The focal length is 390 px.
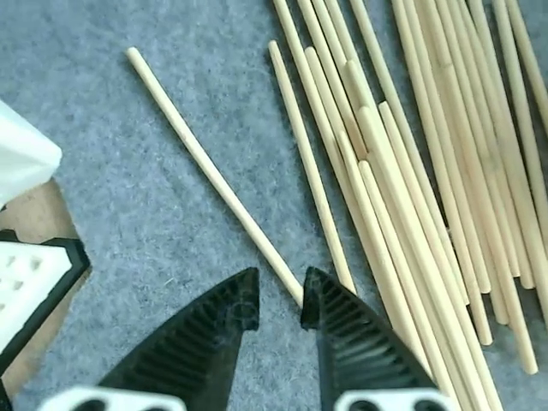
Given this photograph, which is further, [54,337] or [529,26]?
[529,26]

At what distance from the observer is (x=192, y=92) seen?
18.5cm

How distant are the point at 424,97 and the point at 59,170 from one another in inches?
6.86

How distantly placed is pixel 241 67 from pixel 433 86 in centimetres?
9.4

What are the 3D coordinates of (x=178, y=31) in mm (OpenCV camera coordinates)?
(-51, -85, 189)

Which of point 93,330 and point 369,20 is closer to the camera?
point 93,330

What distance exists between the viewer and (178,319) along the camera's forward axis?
0.098 metres

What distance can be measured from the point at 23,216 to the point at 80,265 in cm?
3.8

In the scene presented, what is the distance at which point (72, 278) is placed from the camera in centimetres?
16.9

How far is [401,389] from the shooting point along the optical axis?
0.259 ft

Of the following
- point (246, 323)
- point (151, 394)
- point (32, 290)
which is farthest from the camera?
point (32, 290)

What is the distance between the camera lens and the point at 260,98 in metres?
0.187

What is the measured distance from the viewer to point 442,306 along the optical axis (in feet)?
0.561

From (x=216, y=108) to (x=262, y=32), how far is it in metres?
0.046

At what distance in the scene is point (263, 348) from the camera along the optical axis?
0.565 ft

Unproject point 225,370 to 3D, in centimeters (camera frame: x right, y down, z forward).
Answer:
(-1.4, 4.0, 9.4)

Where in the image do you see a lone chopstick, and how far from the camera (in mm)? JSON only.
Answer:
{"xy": [205, 167], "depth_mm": 179}

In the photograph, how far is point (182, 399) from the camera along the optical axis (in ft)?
0.251
